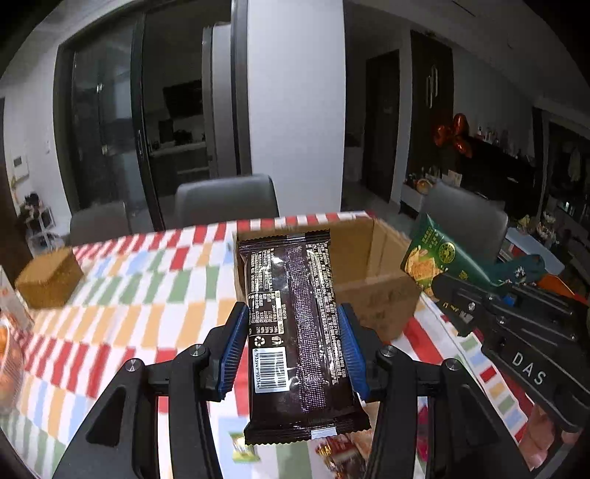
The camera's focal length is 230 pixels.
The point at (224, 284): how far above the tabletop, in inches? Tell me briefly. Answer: The point at (224, 284) is 0.0 inches above the tabletop.
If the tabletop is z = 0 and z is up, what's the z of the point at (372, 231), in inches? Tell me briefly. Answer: Measured up from the tabletop, the point at (372, 231) is at 5.0 inches.
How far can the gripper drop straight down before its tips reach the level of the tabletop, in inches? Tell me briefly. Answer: The fingertips are 7.8 inches off the tabletop.
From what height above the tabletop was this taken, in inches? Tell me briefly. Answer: The camera is 11.7 inches above the tabletop.
